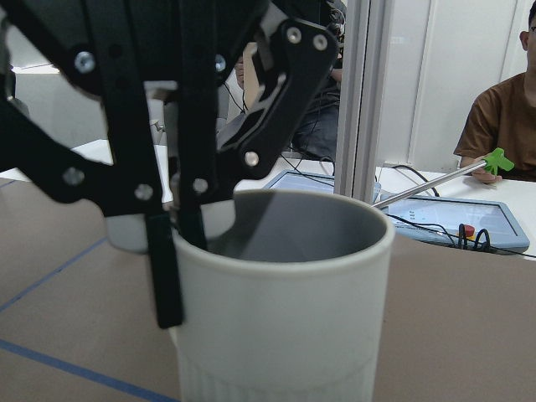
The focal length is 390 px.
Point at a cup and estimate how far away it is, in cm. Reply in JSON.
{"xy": [283, 296], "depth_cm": 11.6}
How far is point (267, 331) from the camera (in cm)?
12.1
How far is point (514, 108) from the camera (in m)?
1.381
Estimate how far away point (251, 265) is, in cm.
11.5
